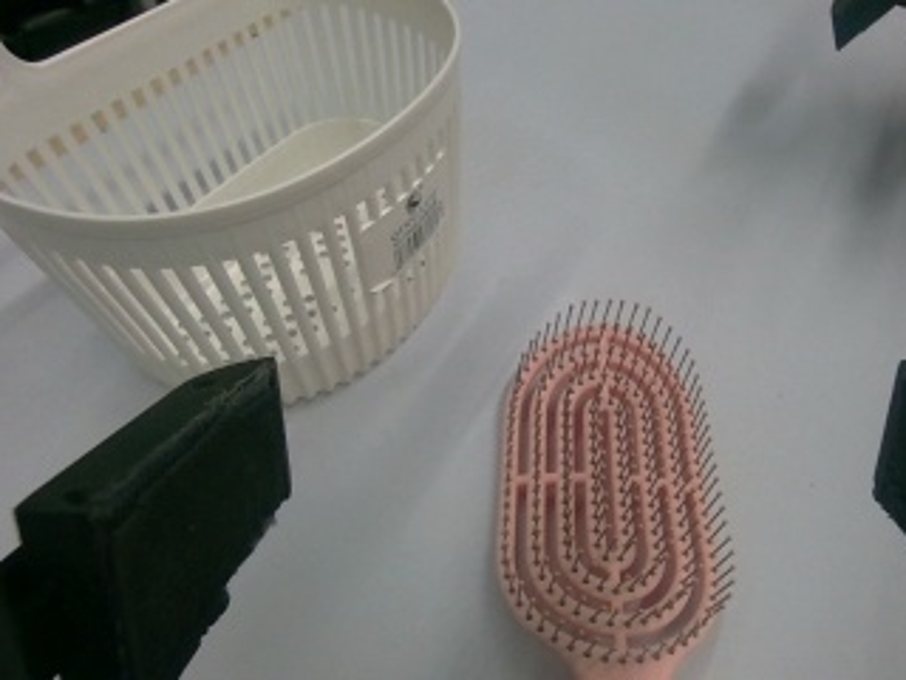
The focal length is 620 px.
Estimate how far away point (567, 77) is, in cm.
39.4
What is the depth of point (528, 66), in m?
0.401
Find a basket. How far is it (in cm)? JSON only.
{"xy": [210, 162], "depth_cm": 25.6}
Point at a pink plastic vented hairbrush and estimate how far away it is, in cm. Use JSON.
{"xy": [615, 573], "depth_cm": 18.6}
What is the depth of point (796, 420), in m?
0.240
